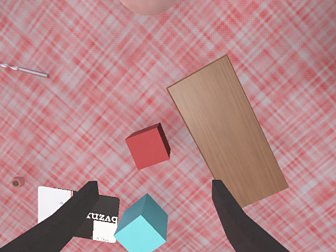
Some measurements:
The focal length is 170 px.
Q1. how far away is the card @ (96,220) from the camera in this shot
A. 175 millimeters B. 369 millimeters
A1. A. 175 millimeters

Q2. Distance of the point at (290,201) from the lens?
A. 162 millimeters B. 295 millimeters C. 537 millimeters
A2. A. 162 millimeters

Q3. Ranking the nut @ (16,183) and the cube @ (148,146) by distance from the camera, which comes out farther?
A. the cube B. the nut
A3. B. the nut

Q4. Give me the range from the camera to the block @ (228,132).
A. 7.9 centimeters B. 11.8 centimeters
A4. B. 11.8 centimeters

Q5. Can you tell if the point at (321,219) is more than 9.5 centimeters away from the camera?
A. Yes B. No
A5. A. Yes

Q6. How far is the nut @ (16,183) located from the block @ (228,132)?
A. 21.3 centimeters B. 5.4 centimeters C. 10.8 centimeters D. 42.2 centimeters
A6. A. 21.3 centimeters

